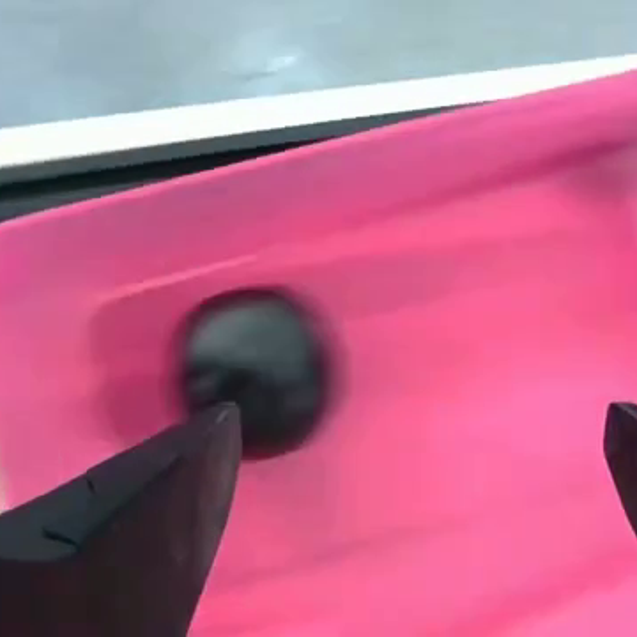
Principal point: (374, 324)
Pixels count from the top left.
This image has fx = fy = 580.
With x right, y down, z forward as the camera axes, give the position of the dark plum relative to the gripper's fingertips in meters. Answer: (-0.044, -0.008, 0.055)
